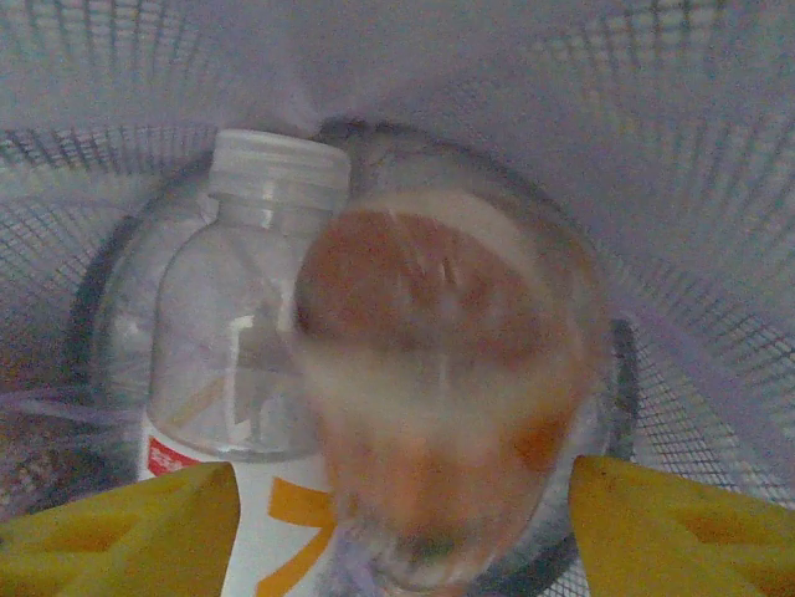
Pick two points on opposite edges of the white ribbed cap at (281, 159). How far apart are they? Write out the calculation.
Physical span ≈ 1.9 cm
Opposite edges: (276, 202), (285, 135)
Span in the image = √((285 − 276)² + (202 − 135)²) = 68 px
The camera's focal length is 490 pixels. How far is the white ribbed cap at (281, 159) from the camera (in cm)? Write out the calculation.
Depth = focal length × physical span ÷ span in the image = 490 × 1.9 ÷ 68 = 13.7 cm
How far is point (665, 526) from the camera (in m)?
0.06
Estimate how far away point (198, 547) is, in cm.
7.7
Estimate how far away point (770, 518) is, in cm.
6.6
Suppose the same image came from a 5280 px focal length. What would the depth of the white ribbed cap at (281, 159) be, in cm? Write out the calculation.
Depth = focal length × physical span ÷ span in the image = 5280 × 1.9 ÷ 68 = 147.5 cm
